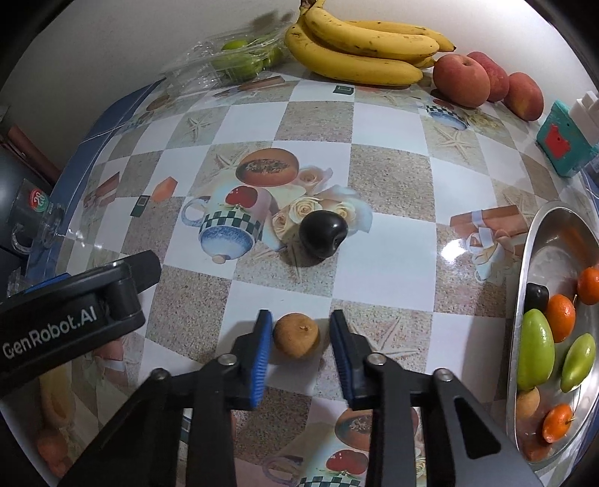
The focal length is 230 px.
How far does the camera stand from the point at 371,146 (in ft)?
0.539

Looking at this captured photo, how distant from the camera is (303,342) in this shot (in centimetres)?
11.1

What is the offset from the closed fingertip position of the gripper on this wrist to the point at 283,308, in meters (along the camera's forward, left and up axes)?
(0.009, 0.010, 0.005)

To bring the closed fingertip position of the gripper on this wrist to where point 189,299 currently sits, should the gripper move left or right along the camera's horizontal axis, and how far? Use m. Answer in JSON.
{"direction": "left", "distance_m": 0.078}

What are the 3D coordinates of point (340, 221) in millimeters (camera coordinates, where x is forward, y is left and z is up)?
(128, -24, 20)

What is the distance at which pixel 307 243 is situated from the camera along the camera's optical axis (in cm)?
13.4

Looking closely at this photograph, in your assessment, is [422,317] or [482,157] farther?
[482,157]

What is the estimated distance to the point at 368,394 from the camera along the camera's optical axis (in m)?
0.066

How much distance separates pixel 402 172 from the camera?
154 millimetres

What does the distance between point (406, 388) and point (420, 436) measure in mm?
91

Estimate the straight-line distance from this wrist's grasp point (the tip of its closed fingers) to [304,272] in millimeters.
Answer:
31

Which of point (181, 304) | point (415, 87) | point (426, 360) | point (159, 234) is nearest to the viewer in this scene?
point (426, 360)

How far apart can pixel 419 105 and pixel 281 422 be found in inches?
11.86

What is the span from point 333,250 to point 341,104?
0.513 ft

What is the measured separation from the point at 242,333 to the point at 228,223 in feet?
0.259

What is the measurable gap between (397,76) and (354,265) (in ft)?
0.710

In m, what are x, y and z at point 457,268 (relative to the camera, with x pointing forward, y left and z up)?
(0.128, -0.107, -0.008)

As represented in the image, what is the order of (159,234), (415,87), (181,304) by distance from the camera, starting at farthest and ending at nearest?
(415,87) > (159,234) > (181,304)

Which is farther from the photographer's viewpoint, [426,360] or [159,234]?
[159,234]

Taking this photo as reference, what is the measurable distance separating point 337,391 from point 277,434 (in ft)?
0.157

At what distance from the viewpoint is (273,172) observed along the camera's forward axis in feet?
0.563

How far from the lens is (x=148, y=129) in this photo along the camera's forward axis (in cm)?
23.0

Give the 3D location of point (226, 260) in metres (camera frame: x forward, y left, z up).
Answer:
(0.154, 0.050, -0.002)

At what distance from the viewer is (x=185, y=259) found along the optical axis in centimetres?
16.0

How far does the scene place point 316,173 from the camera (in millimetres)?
165

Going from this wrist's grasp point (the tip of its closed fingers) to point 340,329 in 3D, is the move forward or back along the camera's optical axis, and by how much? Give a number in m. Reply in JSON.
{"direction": "back", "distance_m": 0.027}

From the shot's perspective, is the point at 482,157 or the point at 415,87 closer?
the point at 482,157
